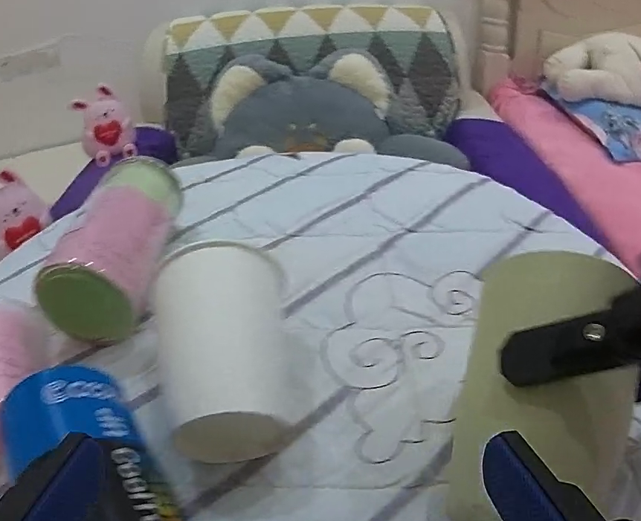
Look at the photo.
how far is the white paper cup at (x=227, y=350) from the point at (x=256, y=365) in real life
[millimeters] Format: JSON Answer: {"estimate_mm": 14}
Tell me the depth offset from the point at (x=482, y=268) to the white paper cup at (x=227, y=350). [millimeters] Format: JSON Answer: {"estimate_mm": -119}
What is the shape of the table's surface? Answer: The table's surface appears to be round.
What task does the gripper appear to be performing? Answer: The gripper appears to be picking up or placing a container among other items on a table.
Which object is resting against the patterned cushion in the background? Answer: A grey plush toy with large ears.
